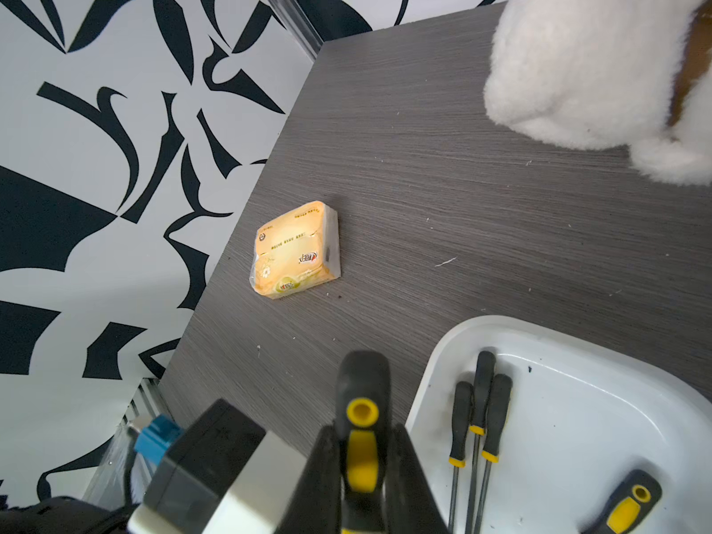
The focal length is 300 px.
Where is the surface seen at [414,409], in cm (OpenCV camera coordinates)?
(4.5, 10.1, 22.5)

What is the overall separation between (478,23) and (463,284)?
0.341 meters

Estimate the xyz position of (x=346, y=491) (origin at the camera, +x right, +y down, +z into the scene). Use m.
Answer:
(-0.002, 0.046, 0.066)

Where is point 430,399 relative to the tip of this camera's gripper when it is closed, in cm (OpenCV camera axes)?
(5.4, 4.7, 13.9)

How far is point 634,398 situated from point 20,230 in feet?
2.329

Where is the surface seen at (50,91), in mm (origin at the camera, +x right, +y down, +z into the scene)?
(-410, -221, 423)

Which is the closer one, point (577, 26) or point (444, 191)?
point (577, 26)

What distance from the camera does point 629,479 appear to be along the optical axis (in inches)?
7.23

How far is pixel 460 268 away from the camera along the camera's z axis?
305mm

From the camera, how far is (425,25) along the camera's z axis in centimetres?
46.1

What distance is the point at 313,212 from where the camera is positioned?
15.95 inches

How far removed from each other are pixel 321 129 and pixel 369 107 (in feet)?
0.337

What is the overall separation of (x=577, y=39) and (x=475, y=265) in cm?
17.6

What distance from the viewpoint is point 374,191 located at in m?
0.411

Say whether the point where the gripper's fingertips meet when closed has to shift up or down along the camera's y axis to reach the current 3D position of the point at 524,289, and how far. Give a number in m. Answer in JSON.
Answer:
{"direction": "up", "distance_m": 0.033}

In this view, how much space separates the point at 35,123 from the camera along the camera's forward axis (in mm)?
421

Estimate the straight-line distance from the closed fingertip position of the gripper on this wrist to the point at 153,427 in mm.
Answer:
92

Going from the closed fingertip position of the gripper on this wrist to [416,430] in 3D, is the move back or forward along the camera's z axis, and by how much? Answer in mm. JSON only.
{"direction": "forward", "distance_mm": 134}

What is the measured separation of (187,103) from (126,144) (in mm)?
118

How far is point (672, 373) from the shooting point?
7.60 inches

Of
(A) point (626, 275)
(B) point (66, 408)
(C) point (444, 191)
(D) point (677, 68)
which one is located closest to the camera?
(D) point (677, 68)

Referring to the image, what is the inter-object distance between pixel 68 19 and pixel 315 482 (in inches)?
24.42

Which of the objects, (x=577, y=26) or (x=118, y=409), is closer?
(x=577, y=26)

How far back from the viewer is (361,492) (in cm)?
7.5

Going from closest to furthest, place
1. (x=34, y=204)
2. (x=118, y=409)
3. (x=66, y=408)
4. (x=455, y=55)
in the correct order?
(x=455, y=55)
(x=34, y=204)
(x=66, y=408)
(x=118, y=409)

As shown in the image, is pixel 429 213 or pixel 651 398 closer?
pixel 651 398

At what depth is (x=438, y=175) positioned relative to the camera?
35.7 cm
